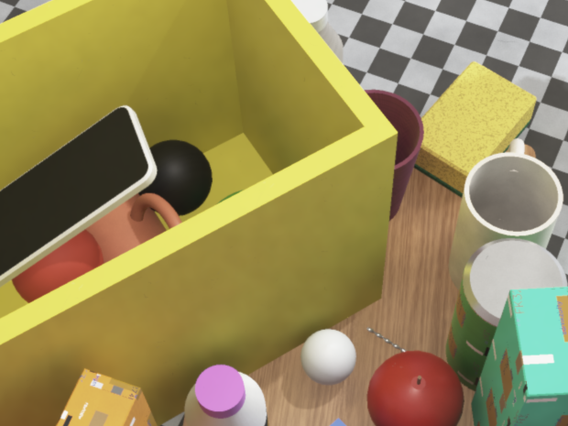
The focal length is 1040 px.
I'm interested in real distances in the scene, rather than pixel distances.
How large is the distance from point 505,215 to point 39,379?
1.227ft

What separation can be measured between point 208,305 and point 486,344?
184 millimetres

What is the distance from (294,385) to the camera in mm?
757

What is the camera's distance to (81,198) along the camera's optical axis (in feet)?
2.230

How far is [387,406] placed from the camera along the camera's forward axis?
0.691m

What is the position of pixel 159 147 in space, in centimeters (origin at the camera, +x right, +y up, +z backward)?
(-9.0, 4.7, -75.7)

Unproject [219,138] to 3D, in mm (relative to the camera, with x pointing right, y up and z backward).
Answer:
(-53, 61, -855)

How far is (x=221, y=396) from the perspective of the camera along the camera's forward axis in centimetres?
63.0

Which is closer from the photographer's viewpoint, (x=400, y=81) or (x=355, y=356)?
(x=355, y=356)

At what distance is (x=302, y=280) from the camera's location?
2.251 ft

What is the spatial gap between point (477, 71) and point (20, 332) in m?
0.459

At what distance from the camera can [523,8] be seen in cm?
92.9

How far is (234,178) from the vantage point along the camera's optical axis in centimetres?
84.5

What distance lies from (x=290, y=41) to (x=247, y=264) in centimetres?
14.1

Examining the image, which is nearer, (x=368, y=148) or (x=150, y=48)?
(x=368, y=148)

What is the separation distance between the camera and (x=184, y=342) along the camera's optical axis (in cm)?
66.0

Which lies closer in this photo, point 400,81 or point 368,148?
point 368,148
